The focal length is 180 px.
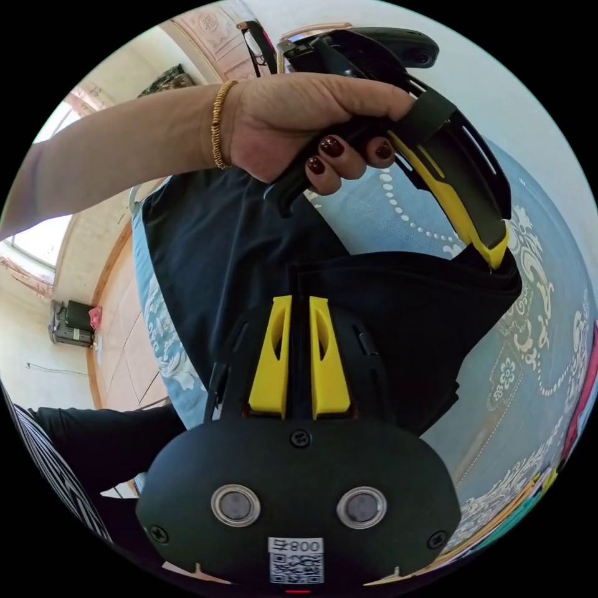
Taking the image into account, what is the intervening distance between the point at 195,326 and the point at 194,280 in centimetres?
5.8

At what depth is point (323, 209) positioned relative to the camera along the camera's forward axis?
0.17 m

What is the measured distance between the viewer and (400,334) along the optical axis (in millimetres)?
123

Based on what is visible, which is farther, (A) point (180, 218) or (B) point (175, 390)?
(A) point (180, 218)

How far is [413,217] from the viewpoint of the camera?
142mm

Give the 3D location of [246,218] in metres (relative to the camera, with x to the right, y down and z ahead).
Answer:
(-0.063, -0.100, 0.185)

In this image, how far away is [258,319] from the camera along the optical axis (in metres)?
0.10

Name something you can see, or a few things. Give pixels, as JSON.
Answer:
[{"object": "gold bracelet", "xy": [216, 127]}, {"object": "blue patterned bed", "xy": [542, 349]}]

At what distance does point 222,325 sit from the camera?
161 mm

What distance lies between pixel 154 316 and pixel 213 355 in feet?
0.46

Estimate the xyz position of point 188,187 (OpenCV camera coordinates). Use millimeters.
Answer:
(-207, -214, 241)

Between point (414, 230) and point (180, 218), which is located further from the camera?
point (180, 218)

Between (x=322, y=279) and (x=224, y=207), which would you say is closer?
(x=322, y=279)

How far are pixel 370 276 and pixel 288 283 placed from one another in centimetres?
7.1

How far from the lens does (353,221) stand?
0.523ft

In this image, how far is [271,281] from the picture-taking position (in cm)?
15.8

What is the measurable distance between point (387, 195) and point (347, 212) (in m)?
0.05

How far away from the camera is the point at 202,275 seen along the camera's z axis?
188 millimetres
